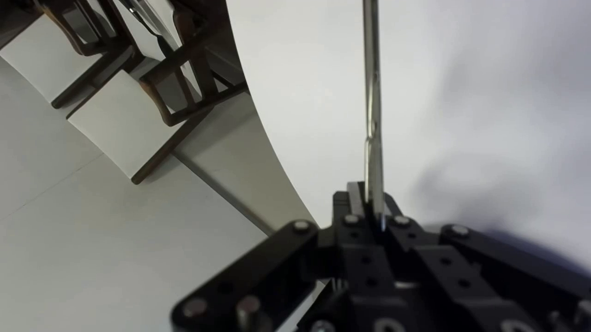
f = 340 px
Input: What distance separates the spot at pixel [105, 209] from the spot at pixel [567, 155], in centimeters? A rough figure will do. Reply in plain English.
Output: Straight-line distance, the spot at pixel [105, 209] to the spot at pixel [567, 155]: 139 cm.
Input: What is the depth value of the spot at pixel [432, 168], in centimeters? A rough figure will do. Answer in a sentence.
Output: The spot at pixel [432, 168] is at a depth of 28 cm.
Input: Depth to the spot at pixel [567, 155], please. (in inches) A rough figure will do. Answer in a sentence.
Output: The spot at pixel [567, 155] sits 8 in from the camera.
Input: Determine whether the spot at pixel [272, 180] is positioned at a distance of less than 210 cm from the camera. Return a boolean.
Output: True
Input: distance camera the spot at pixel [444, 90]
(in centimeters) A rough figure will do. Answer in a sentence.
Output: The spot at pixel [444, 90] is at a depth of 23 cm.
